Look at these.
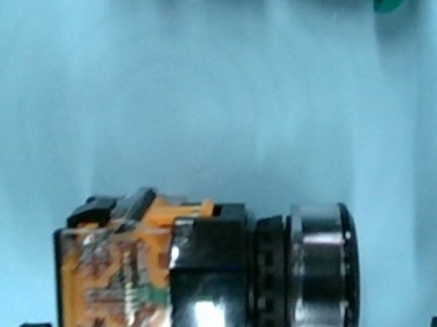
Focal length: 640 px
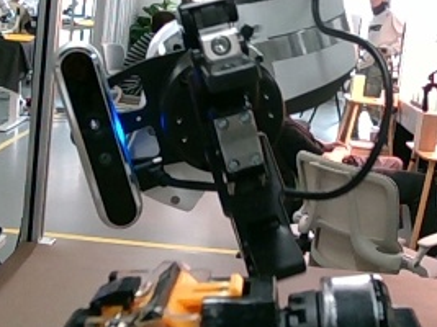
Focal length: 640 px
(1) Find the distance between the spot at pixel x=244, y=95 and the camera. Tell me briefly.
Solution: About 14.6 inches from the camera.
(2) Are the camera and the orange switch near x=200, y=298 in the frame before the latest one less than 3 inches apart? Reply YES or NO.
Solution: NO
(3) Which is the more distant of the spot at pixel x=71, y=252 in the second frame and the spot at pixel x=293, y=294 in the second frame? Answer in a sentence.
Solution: I'd go with the spot at pixel x=71, y=252 in the second frame.
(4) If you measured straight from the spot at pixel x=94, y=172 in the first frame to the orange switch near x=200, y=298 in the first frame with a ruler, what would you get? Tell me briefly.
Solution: About 1.8 inches apart.
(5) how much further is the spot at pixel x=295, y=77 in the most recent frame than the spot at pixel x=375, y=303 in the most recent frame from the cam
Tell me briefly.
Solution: Around 14.0 inches, I think.
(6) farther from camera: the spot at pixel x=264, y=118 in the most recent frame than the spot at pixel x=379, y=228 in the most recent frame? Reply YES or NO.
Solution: NO
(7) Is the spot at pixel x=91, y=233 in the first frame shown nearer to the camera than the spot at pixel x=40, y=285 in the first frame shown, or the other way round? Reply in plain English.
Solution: Closer: the spot at pixel x=91, y=233 in the first frame shown
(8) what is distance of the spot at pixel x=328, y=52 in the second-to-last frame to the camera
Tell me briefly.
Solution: Close to 6.3 inches.
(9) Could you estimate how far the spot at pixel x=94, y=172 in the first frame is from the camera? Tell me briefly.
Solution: Roughly 6.6 inches from the viewpoint.
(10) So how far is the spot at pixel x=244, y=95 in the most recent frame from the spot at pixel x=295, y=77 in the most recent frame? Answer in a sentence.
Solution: They're about 5.5 inches apart.
